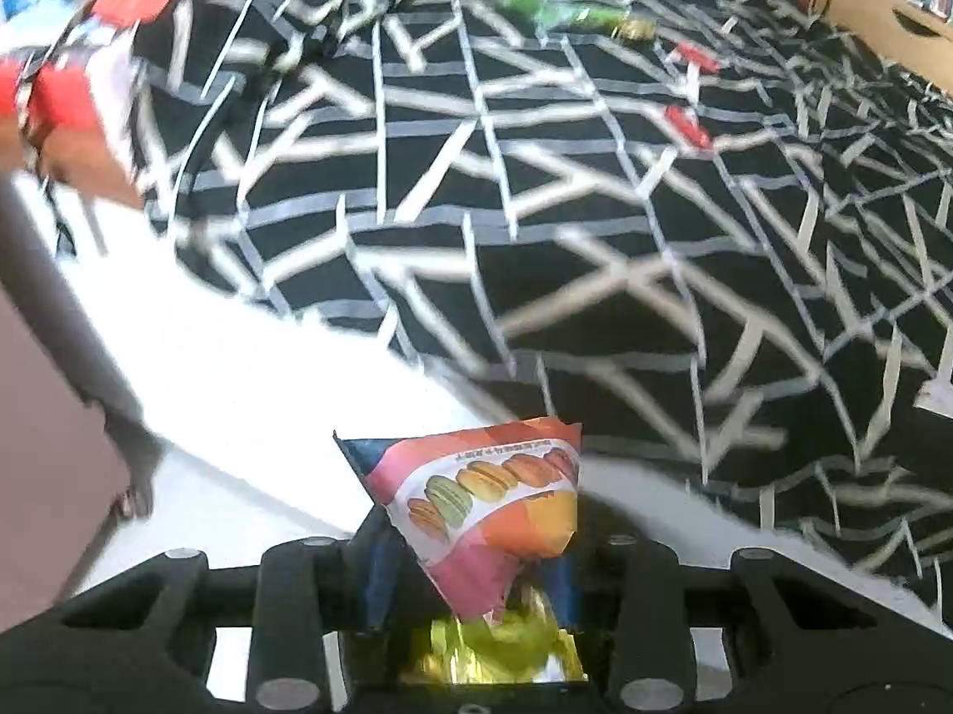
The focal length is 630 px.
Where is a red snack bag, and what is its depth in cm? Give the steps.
Position in the image: (479, 502)
Endpoints: (458, 431), (475, 619)
Span in the image = √((475 − 458)² + (619 − 431)²) = 189 px
Physical span ≈ 4.2 cm
Depth = focal length × physical span / span in the image = 630 × 4.2 / 189 = 14.0 cm
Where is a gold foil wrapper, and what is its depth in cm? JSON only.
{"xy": [479, 648], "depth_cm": 53.7}
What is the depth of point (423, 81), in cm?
41.1
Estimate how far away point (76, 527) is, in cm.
73.6
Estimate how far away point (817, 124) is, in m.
0.442
